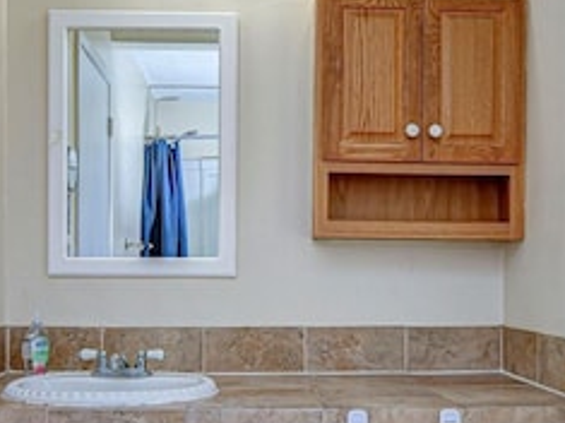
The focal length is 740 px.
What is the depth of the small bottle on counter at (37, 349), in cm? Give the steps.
Endpoints: (36, 318), (36, 374)
Physical size ≈ 16.4 cm
Apparent size = 374 - 318 = 56 px
Distance = focal length * physical size / apparent size = 740 * 16.4 / 56 = 216.7 cm
